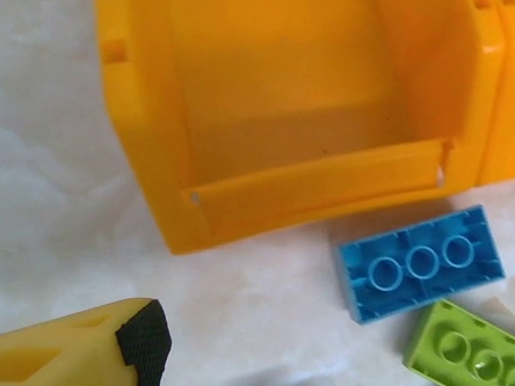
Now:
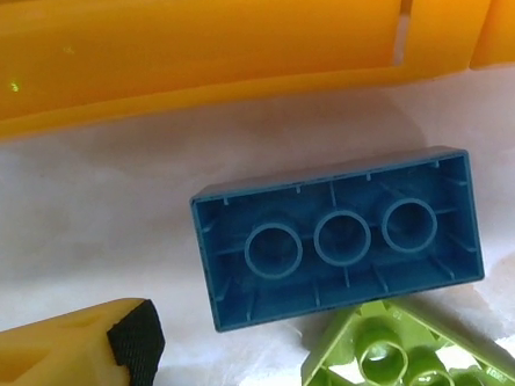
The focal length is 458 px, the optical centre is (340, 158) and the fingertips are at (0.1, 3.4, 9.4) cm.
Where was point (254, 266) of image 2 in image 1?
[376, 284]
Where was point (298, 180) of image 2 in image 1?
[395, 230]
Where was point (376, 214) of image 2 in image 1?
[438, 247]
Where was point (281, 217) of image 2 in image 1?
[387, 254]
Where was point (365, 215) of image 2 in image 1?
[433, 247]
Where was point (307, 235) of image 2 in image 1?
[402, 263]
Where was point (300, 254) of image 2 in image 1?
[401, 273]
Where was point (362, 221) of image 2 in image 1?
[432, 251]
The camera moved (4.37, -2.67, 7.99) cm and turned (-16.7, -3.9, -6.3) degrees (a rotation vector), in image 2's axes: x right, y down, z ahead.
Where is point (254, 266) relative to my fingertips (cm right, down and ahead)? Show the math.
Same point in image 1: (376, 284)
Lens distortion: small
Without the rotation = (376, 284) rotated by (16.7, 3.9, 6.3) degrees = (399, 153)
Disparity in x = 399 - 254 = 145 px
Pixels from centre = 399 - 340 = 59 px
Depth = (focal length * move right - pixels from centre * move ahead) / disparity = (458 * 4.37 - 59 * 7.99) / 145 = (2001.46 - 471.41) / 145 = 1530.05 / 145 = 10.6 cm
Right of the camera = (x - centre x) * depth / focal length = (254 - 340) * 10.6 / 458 = -2.0 cm
Down from the camera = (y - centre y) * depth / focal length = (266 - 158) * 10.6 / 458 = 2.5 cm
Offset = (right, down, depth) - fingertips = (-2.0, 2.5, 10.6) - (0.1, 3.4, 9.4) = (-2.1, -0.9, 1.2) cm
Would closing now pinch that exact spot? maybe
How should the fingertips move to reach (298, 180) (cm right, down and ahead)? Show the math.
Same point in image 1: (395, 230)
Lens distortion: small
Without the rotation = (395, 230) rotated by (16.7, 3.9, 6.3) degrees = (426, 103)
Disparity in x = 426 - 298 = 128 px
Pixels from centre = 426 - 340 = 86 px
Depth = (focal length * move right - pixels from centre * move ahead) / disparity = (458 * 4.37 - 86 * 7.99) / 128 = (2001.46 - 687.14) / 128 = 1314.32 / 128 = 10.3 cm
Right of the camera = (x - centre x) * depth / focal length = (298 - 340) * 10.3 / 458 = -0.9 cm
Down from the camera = (y - centre y) * depth / focal length = (180 - 158) * 10.3 / 458 = 0.5 cm
Offset = (right, down, depth) - fingertips = (-0.9, 0.5, 10.3) - (0.1, 3.4, 9.4) = (-1.0, -2.9, 0.9) cm
Would closing now pinch that exact spot? no
